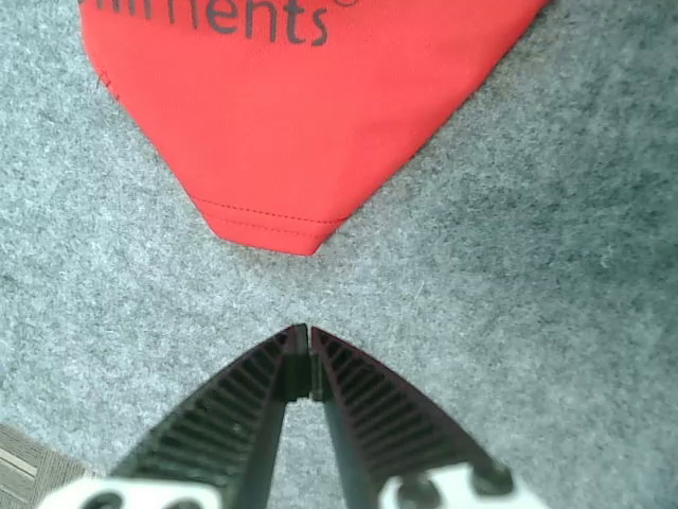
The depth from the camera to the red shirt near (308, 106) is 0.172 m.
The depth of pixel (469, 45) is 0.157 m.
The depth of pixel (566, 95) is 0.170 m.
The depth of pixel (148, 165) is 0.210 m.
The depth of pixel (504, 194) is 0.179 m.
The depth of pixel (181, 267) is 0.213 m.
